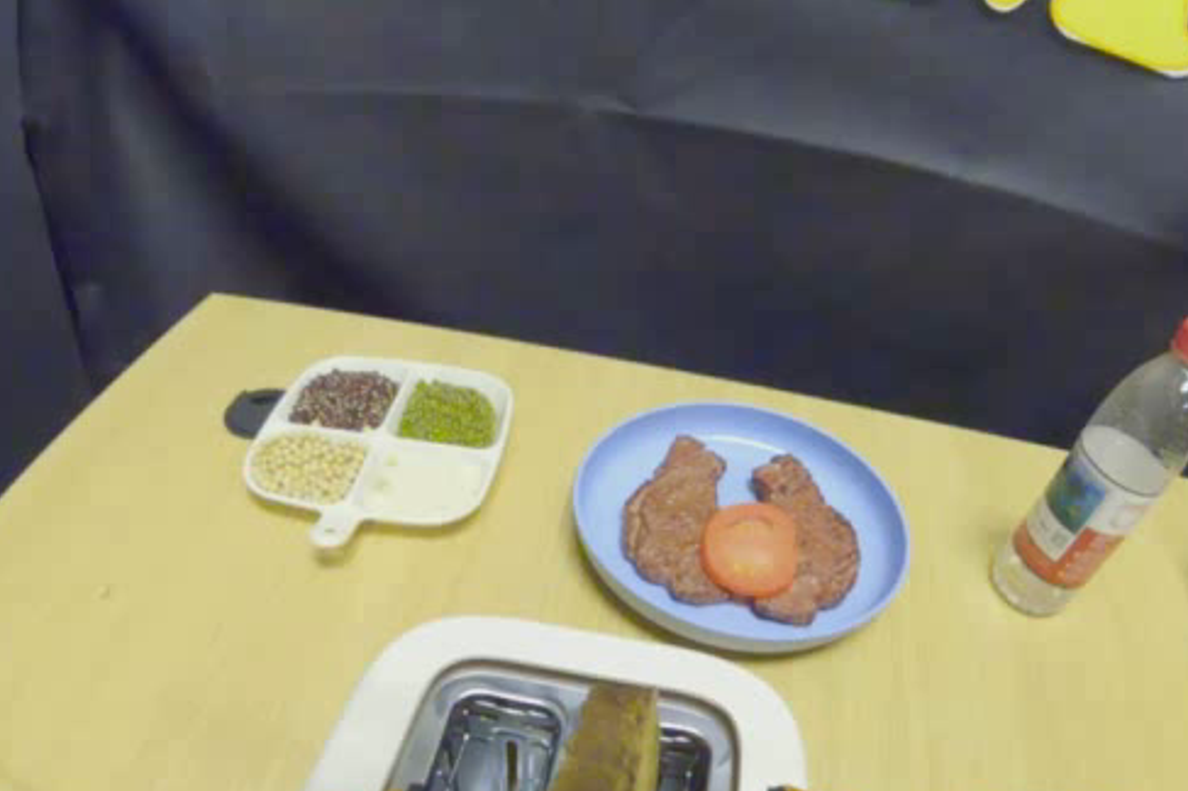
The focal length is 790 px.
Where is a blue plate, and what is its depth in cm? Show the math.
Location: (745, 430)
Edges: (580, 475), (899, 582)
Size in pixels = √((899 - 580)² + (582 - 475)²) = 336 px
Physical size ≈ 20.0 cm
Distance = focal length · physical size / size in pixels = 790 · 20.0 / 336 = 47.0 cm
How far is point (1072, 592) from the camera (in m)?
0.424
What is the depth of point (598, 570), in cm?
40.2
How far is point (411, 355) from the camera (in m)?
0.567
